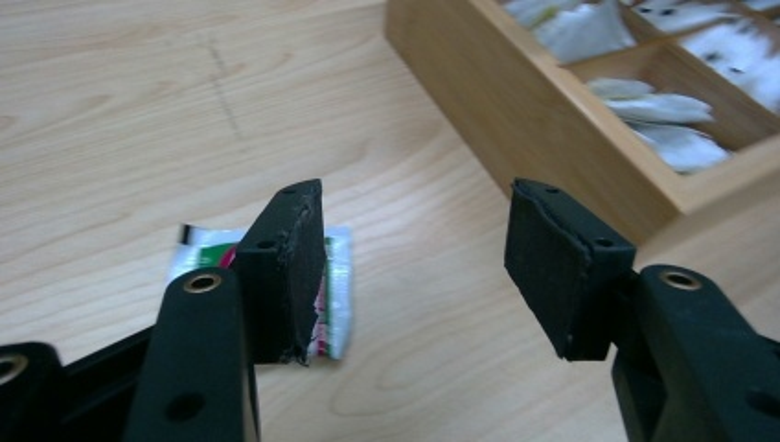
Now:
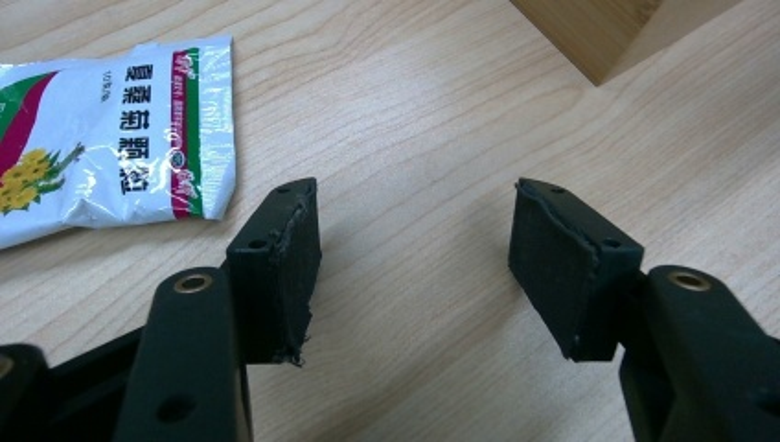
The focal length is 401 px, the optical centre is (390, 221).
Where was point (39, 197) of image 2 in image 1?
hidden
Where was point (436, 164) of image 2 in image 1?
[474, 336]
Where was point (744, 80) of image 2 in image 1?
hidden
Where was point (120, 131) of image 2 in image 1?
hidden
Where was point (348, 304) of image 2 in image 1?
[413, 426]
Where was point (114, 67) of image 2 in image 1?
hidden
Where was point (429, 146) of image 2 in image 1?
[470, 322]
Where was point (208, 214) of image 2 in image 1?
[333, 354]
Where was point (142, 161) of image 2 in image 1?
hidden
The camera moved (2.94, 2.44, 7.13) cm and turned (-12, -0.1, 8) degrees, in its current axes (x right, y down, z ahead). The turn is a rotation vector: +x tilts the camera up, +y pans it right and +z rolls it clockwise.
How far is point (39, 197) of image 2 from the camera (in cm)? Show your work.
Same point in image 1: hidden, so can't triangulate
Depth ≈ 10.3 cm
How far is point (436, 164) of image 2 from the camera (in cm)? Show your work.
Same point in image 1: (474, 336)
Lens distortion: small
With the camera's turn undone = (474, 336) rotated by (12, 0.1, -8) degrees = (481, 237)
Disparity in y = 237 - 164 = 73 px
Pixels from centre = 237 - 221 = 16 px
Depth = (focal length × move down - pixels from centre × move ahead) / disparity = (401 × 2.44 - 16 × 7.13) / 73 = (978.44 - 114.08) / 73 = 864.36 / 73 = 11.8 cm
